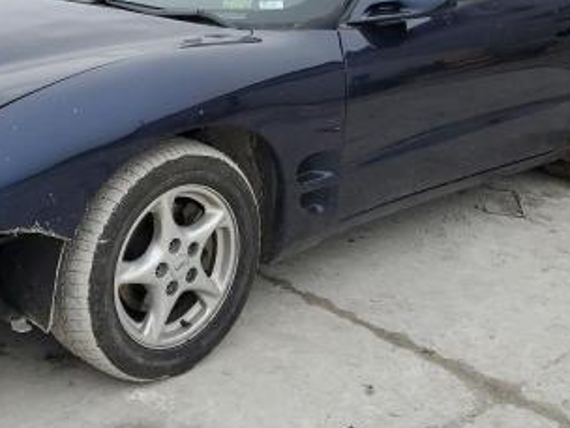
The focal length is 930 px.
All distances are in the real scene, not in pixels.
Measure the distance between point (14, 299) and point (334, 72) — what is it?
1120 millimetres

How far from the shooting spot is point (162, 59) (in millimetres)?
2352

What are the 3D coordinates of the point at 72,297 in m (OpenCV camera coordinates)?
(-0.50, 0.20, 2.15)

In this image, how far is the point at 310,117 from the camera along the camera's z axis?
2.64 meters

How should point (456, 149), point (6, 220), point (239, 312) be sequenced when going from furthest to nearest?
point (456, 149) → point (239, 312) → point (6, 220)

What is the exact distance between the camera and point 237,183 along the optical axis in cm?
246

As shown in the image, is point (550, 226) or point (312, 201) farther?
point (550, 226)

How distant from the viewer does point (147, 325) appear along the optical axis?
2381mm

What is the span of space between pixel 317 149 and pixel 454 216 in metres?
1.26

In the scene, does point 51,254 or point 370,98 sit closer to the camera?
point 51,254

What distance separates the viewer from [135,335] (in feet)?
7.68

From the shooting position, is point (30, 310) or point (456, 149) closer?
point (30, 310)

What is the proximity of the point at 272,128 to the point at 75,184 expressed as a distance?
26.6 inches

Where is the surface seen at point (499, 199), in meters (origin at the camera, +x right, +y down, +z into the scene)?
(0.89, -0.07, 4.04)

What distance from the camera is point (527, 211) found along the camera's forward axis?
3.95 metres

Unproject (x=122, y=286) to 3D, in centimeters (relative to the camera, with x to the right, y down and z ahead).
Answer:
(-42, 19, 238)

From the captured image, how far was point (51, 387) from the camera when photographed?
2.37 metres

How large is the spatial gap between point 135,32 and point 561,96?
191 cm

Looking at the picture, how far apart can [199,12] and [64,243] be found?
38.2 inches

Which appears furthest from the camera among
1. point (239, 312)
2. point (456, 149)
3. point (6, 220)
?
point (456, 149)

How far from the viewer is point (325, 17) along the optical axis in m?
2.76

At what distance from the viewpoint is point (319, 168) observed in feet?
8.96

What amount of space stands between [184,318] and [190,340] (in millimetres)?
62
